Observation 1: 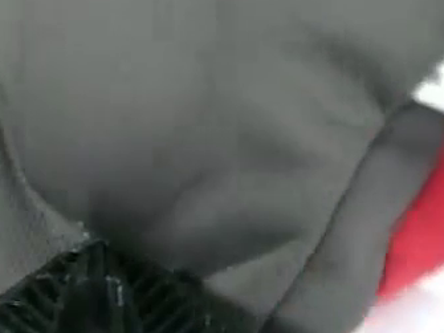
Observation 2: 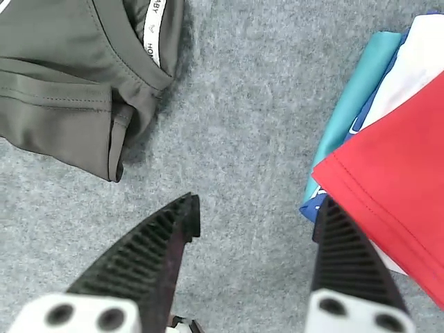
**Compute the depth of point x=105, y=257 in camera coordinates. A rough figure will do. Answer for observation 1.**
~0.13 meters

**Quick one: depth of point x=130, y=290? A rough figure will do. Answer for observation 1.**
~0.12 meters

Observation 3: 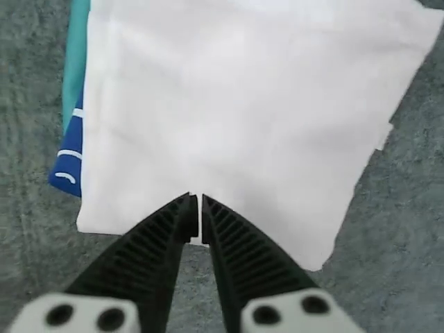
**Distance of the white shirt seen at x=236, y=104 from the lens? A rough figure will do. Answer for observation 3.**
~0.19 meters

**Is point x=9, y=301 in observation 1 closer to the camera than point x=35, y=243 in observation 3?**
yep

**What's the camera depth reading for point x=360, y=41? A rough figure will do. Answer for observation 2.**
~0.24 meters

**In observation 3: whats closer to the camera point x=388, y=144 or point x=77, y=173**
point x=77, y=173

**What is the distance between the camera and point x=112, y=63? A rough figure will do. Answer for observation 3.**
~0.17 meters

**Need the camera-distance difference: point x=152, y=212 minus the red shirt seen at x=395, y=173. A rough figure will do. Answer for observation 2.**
~0.06 meters

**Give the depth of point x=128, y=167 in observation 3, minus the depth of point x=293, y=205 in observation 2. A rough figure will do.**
-0.08 meters

